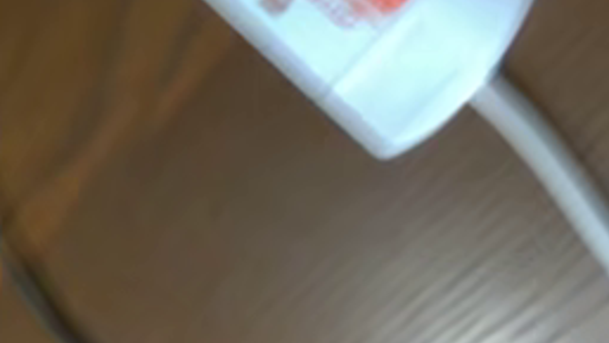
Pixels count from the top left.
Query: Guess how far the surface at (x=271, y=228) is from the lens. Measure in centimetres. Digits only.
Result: 28
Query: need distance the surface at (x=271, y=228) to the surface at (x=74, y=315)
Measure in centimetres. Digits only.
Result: 9
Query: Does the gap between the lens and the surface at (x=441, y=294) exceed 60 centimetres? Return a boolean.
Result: false
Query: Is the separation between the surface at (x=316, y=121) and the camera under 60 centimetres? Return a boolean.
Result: true
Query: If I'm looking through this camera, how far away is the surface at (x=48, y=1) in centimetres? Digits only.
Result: 26
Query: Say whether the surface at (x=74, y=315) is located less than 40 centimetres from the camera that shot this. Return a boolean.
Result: true
